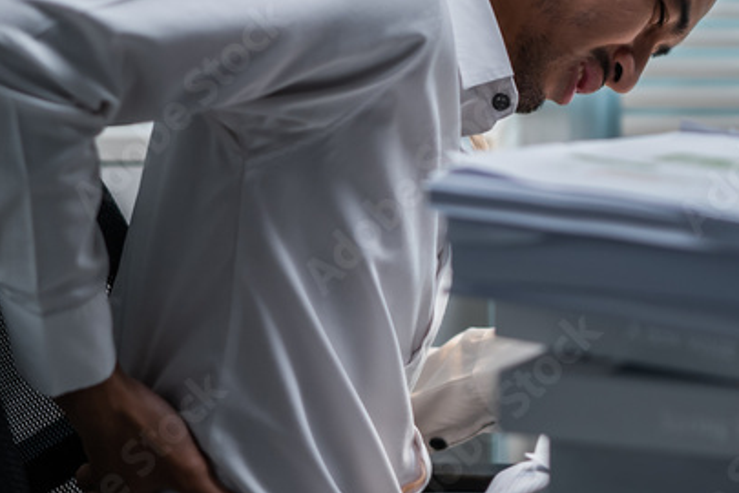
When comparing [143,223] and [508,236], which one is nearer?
[508,236]

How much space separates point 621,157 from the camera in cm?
76

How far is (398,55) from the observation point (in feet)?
3.67

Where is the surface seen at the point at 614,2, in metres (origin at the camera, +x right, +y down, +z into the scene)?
(0.23, -0.23, 1.34)

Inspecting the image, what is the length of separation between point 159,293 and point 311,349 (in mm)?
139

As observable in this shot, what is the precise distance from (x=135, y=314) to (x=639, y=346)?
2.09 ft

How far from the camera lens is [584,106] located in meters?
2.45

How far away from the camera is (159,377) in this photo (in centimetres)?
122

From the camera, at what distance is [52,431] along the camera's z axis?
1306mm

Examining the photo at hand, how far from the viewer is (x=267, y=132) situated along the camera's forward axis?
1143 mm

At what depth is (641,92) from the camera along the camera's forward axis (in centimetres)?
255

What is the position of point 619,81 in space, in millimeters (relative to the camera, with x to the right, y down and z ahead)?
(248, -165, 1410)

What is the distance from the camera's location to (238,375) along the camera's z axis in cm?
118

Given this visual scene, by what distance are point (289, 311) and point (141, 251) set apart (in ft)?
0.48

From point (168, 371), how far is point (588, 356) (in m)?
0.57

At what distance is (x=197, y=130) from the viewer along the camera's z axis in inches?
46.0

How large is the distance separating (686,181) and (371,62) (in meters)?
0.46

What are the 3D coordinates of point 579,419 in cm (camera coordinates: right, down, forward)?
(10, 8, 69)

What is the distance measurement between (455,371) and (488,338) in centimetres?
6

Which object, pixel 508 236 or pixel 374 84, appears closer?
pixel 508 236
